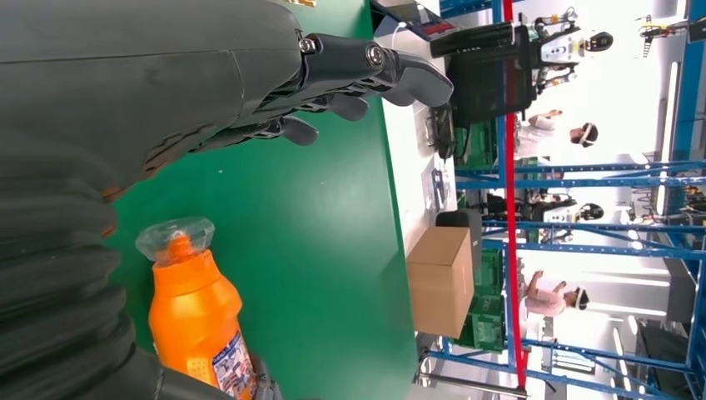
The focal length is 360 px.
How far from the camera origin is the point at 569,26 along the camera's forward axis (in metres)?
3.60

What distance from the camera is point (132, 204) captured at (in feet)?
0.98

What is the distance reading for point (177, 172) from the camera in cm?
33.8
